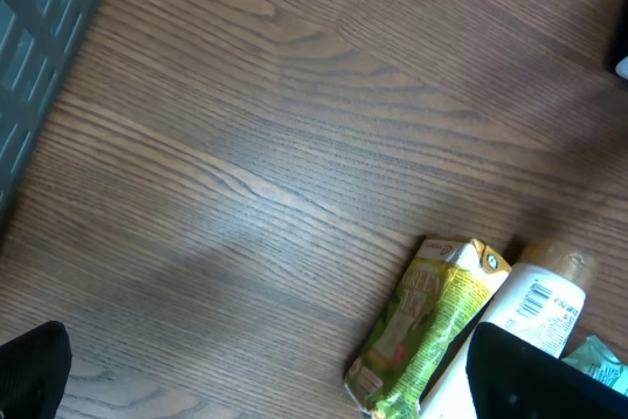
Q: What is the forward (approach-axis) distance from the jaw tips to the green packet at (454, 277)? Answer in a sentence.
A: The forward offset of the green packet at (454, 277) from the gripper's fingertips along the gripper's pointing direction is 128 millimetres.
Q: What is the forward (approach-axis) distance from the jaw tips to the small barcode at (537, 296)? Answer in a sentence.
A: The forward offset of the small barcode at (537, 296) from the gripper's fingertips along the gripper's pointing direction is 143 millimetres.
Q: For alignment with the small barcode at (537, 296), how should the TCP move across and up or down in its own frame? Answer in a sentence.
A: Aligning the claw with the small barcode at (537, 296) in the gripper's frame takes 196 millimetres to the right and 102 millimetres down.
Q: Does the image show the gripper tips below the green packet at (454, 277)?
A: Yes.
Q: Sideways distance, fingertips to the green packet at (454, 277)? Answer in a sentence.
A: The lateral shift required before the jaws line up with the green packet at (454, 277) is 123 millimetres to the right.
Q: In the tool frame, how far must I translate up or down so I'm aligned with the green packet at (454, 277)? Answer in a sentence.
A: The TCP, moving up or down in the tool frame to center on the green packet at (454, 277), needs to go 74 millimetres down.
